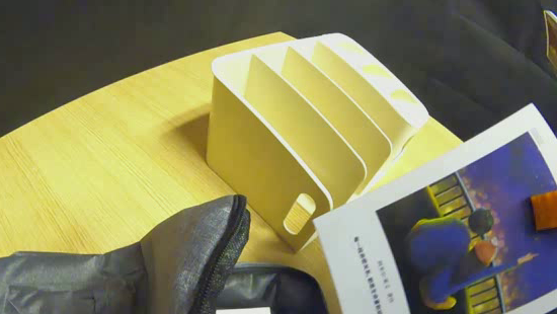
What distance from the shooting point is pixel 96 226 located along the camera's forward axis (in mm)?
372

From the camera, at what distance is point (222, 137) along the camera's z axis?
44.8cm

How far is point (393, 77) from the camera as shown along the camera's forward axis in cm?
56.7

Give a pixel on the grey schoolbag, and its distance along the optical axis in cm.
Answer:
(87,307), 27.3 cm

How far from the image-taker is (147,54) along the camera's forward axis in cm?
60.6

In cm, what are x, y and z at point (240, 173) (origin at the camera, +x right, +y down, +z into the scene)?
(-5.3, 2.7, 45.4)

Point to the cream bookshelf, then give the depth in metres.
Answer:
(310, 126), 0.427 metres

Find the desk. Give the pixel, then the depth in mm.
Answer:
(67, 157), 440 mm

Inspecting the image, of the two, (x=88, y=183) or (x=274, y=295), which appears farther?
(x=88, y=183)

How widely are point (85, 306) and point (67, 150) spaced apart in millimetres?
307

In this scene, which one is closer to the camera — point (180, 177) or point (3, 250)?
point (3, 250)

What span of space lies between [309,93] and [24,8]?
438 mm

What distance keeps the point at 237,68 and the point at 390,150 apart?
0.815 feet

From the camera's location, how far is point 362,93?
52.8cm

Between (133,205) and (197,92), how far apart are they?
1.066ft

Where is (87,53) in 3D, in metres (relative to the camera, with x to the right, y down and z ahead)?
(-0.308, -0.227, 0.476)

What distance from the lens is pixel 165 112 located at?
573mm

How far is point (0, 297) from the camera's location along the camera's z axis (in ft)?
0.769

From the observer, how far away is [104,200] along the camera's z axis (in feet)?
1.329
